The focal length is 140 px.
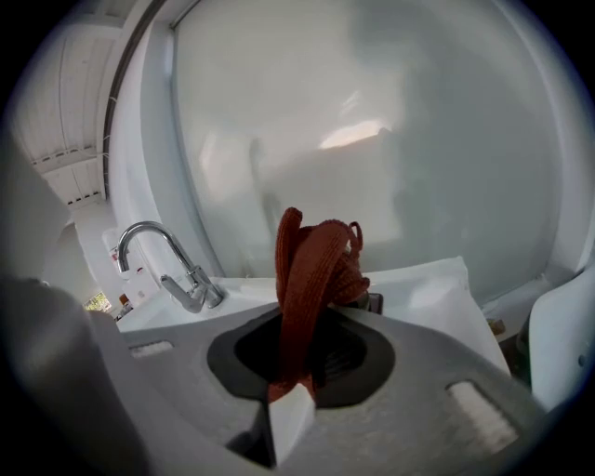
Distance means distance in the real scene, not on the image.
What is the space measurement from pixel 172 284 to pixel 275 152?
38.7cm

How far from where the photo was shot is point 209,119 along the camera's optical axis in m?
0.362

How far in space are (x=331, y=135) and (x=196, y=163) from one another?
512mm

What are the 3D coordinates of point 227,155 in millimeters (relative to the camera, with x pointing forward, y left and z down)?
(391, 236, -252)

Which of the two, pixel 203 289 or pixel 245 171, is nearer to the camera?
pixel 203 289

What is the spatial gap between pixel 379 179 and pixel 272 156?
275 millimetres

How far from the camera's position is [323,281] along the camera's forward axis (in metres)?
0.070

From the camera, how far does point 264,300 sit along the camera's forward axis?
27.7cm

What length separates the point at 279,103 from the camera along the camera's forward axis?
285 millimetres

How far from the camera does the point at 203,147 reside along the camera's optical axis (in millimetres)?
411

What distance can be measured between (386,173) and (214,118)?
1.831 ft

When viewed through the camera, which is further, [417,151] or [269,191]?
[269,191]

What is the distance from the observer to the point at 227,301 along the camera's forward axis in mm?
308

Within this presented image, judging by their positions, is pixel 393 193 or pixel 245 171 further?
pixel 245 171

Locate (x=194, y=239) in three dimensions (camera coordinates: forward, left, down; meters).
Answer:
(0.531, 0.462, 0.025)

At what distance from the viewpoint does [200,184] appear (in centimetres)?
47.6

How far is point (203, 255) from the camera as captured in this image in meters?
0.556

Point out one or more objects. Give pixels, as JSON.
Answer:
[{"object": "red cloth", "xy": [311, 271]}]
